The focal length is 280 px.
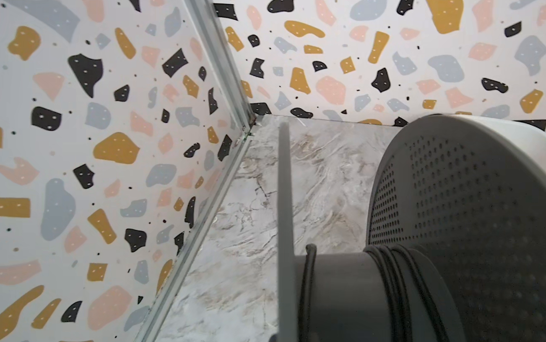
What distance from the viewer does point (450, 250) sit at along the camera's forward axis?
9.8 cm

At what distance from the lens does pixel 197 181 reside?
0.553 meters

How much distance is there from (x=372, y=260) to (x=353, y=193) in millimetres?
344

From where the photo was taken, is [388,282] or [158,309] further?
[158,309]

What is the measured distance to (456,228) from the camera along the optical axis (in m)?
0.095

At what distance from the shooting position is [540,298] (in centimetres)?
6.1

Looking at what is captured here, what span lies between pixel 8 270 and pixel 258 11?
44.7 centimetres

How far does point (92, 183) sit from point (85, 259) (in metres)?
0.091

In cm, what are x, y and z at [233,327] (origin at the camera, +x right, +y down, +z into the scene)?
(-5.2, 19.8, 37.6)

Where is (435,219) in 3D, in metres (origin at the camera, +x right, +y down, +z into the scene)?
(0.066, 0.019, 0.108)

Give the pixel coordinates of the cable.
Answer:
(403,298)

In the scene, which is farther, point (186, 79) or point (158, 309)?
point (186, 79)

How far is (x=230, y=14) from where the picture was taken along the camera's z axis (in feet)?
1.634

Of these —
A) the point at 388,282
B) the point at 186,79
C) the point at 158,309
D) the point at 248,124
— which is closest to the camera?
the point at 388,282

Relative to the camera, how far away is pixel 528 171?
65 millimetres

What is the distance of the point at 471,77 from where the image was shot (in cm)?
42.0

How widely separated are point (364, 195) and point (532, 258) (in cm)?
39.0

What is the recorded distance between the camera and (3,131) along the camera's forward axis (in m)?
0.302
